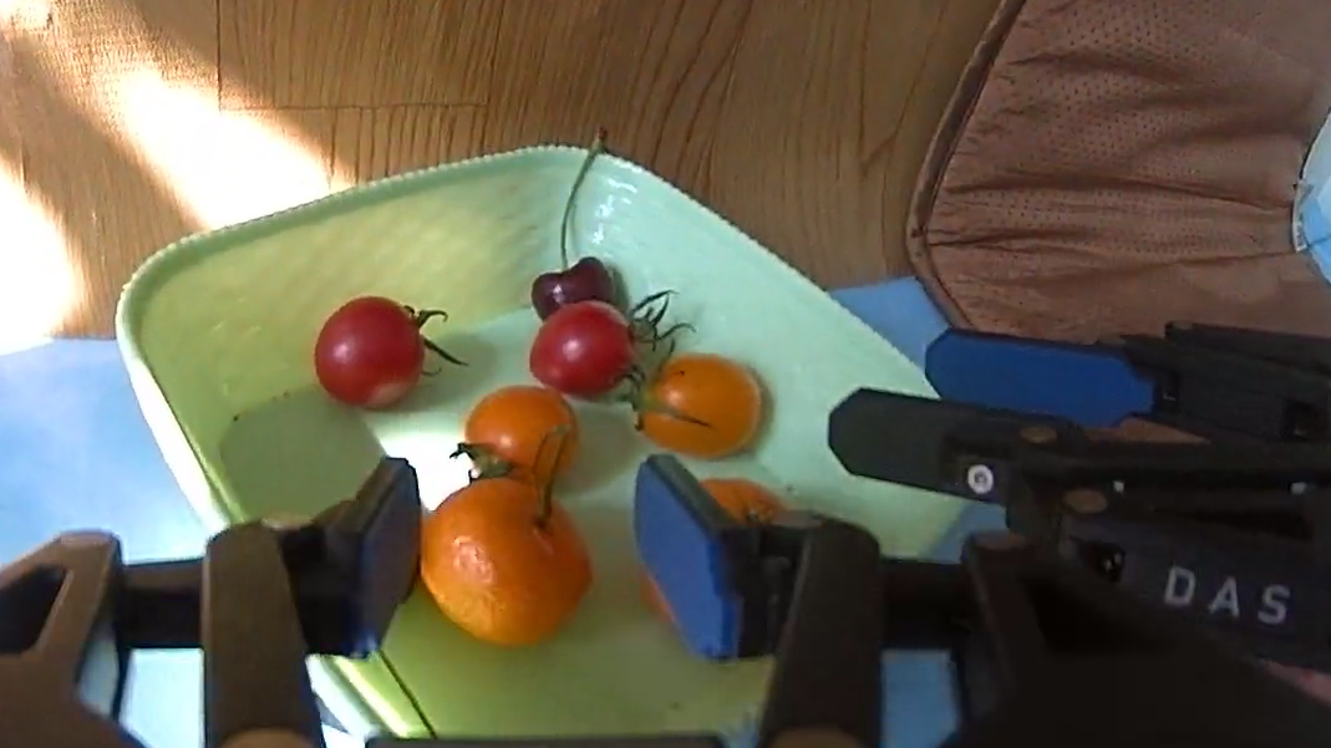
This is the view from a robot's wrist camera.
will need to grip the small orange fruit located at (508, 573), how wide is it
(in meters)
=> 0.035 m
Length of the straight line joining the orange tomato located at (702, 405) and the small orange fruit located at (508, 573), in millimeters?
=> 86 mm
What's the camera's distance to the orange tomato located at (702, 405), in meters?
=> 0.253 m
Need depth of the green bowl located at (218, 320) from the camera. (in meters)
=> 0.237 m
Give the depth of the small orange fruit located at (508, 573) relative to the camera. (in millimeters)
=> 189 mm
